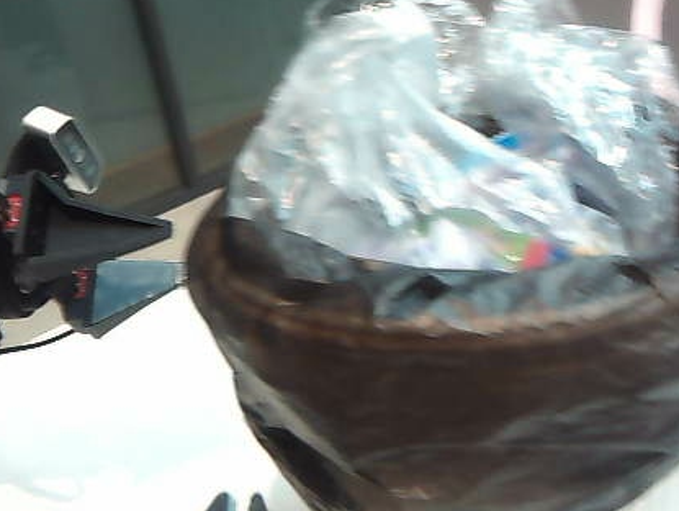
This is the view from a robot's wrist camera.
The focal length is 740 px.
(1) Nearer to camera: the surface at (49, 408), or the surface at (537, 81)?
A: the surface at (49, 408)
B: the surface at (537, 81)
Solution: B
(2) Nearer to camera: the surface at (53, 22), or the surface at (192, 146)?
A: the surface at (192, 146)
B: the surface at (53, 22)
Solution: B
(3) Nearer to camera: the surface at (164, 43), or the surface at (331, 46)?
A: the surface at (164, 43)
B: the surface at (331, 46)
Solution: B
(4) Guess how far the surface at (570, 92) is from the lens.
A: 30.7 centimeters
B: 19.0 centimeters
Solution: A
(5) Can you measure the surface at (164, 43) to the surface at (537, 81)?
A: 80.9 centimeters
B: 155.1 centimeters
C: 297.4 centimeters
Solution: C
